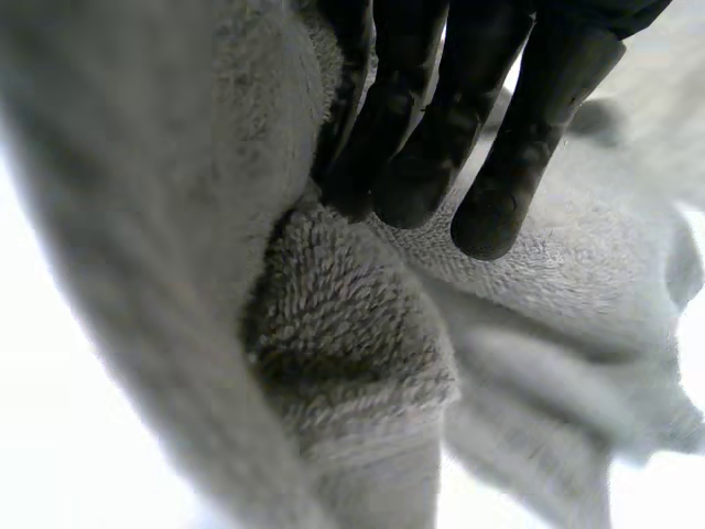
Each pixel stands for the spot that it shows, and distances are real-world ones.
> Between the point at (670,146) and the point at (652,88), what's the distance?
approx. 8.4 centimetres
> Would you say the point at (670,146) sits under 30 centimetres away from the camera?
no
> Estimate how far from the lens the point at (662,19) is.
approx. 57.7 centimetres
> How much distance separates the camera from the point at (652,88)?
approx. 59.9 centimetres
